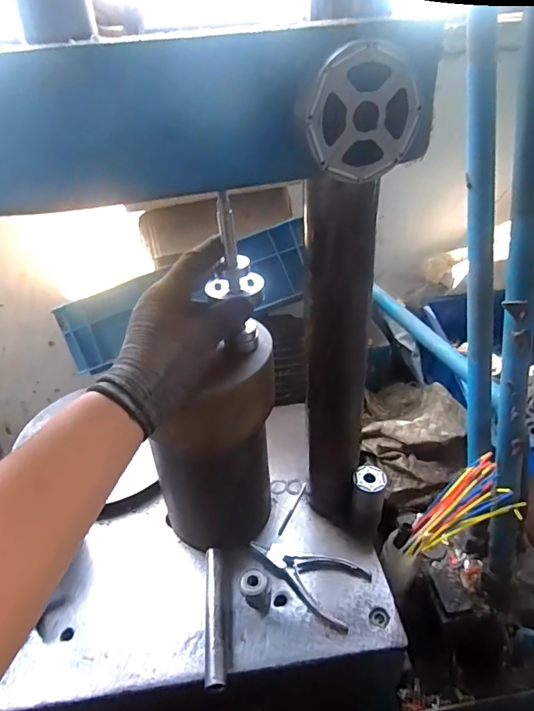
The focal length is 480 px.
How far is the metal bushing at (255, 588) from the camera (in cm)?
50.8
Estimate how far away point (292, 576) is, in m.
0.528
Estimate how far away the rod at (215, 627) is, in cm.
49.3
